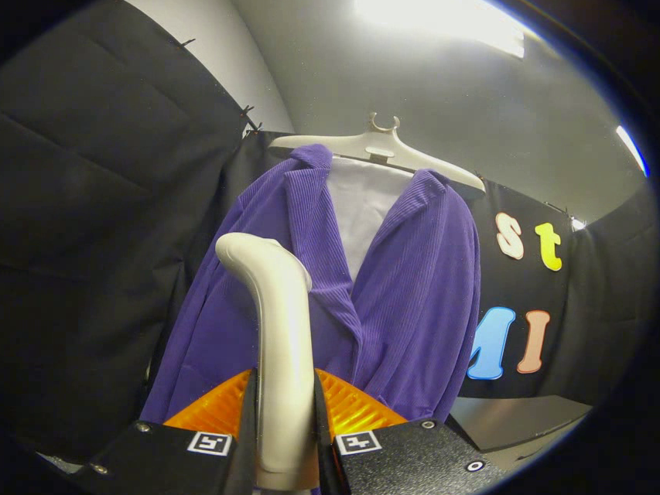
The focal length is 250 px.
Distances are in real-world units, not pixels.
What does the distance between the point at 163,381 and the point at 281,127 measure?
9.488 ft

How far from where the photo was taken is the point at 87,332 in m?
0.437

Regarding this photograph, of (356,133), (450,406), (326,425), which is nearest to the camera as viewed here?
(326,425)

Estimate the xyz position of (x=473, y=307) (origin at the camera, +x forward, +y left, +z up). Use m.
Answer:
(0.287, -0.192, -0.084)

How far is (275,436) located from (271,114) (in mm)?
2753

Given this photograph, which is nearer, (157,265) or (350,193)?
(350,193)

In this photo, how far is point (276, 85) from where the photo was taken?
2.246 m

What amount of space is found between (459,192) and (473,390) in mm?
736

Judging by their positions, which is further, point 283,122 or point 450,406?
point 283,122

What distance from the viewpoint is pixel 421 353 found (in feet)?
0.813

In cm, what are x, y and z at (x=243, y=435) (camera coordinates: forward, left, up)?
(6.0, 2.6, -7.5)

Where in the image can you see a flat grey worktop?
(516, 421)

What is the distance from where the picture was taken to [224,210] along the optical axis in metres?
0.875

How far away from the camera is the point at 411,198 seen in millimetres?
302

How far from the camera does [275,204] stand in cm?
30.6

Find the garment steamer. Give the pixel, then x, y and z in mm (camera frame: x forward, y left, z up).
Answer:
(279, 336), at (118, 24, -51)

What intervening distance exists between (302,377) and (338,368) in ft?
0.458

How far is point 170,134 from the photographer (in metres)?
0.686

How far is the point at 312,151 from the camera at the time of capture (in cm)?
34.7
